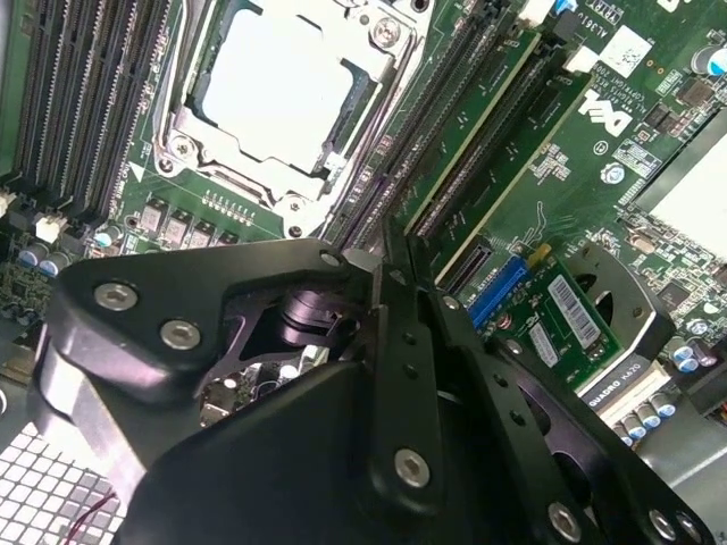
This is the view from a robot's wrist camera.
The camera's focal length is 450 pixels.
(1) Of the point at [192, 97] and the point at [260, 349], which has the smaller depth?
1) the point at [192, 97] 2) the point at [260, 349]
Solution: 2
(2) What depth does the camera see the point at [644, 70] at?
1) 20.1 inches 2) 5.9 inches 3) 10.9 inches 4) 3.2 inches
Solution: 2
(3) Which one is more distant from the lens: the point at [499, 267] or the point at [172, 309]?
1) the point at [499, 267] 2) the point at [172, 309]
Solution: 1
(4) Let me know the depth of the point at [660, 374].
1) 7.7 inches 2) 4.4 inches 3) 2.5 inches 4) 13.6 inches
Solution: 1
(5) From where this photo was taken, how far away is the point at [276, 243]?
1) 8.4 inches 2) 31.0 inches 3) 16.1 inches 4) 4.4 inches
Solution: 4
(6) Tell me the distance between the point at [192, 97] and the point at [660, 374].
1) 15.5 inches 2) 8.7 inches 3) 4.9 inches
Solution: 2
